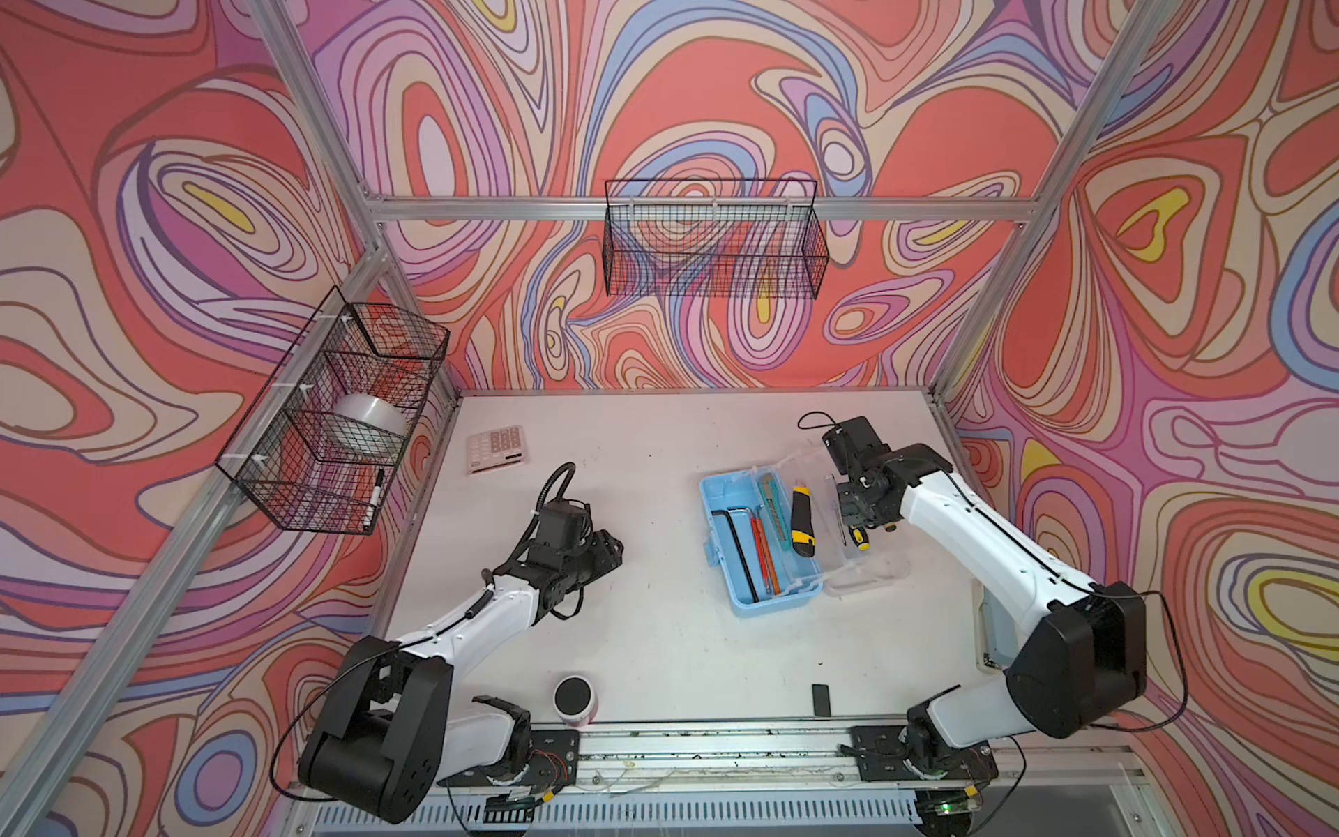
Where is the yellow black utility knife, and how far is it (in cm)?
(803, 543), 88.6 cm
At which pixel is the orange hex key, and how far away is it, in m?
(772, 570), 0.936 m
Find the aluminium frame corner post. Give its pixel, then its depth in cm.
(990, 313), 108.9 cm
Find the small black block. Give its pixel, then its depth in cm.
(821, 702), 79.5 cm
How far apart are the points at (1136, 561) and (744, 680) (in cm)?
60.1
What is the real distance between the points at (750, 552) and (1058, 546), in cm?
53.3
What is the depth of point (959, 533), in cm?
52.3
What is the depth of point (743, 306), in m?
1.114
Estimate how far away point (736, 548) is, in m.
0.969
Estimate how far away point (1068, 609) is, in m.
0.434
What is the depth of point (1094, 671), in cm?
42.7
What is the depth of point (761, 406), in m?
1.230
